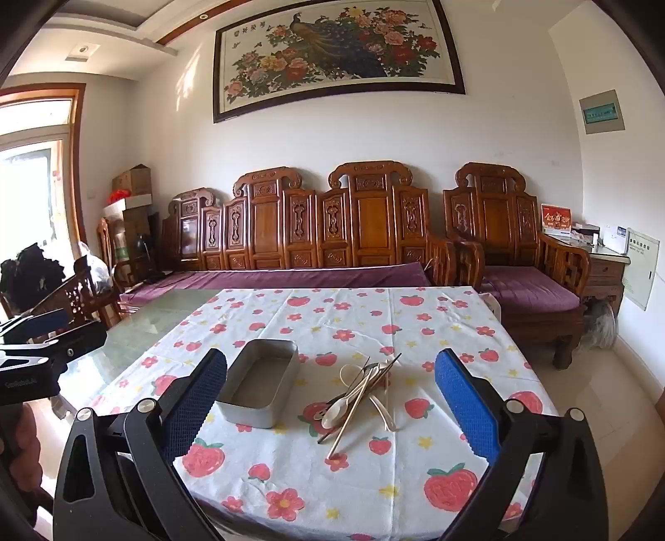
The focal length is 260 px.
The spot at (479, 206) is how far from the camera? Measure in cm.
135.3 cm
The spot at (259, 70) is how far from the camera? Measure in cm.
134.5 cm
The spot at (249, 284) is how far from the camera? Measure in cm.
141.3 cm
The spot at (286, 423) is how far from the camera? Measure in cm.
39.3 cm
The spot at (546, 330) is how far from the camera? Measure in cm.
84.8 cm
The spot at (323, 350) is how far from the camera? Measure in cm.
59.9 cm
